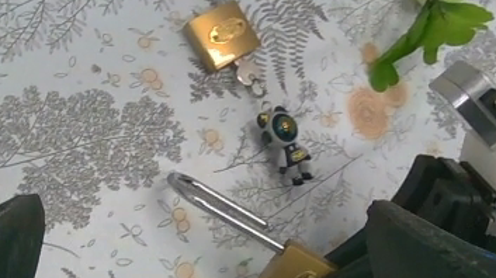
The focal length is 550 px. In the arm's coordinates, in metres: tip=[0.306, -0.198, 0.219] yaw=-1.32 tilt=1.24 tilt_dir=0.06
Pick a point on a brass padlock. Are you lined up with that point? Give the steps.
Brass padlock: pixel (295, 268)
Spot straight below the gripper: (41, 268)
Offset right in the picture ≈ 0.137 m
Offset up in the picture ≈ 0.002 m
Picture right, in the arm's axes = (cos(yaw), sin(yaw)) = (cos(-1.32), sin(-1.32)) = (0.248, -0.969)
Picture up, in the arm's axes = (-sin(yaw), cos(yaw)) = (0.969, 0.248)
Move = offset right × picture right + offset up × picture up = 0.137 × (0.248, -0.969) + 0.002 × (0.969, 0.248) = (0.036, -0.132) m
Goal = tip + move = (0.306, -0.198) + (0.036, -0.132) = (0.342, -0.330) m
Length of the move = √(0.036² + (-0.132)²) = 0.137 m
Lined up (within 0.02 m)? 0.137 ≥ 0.02, so no
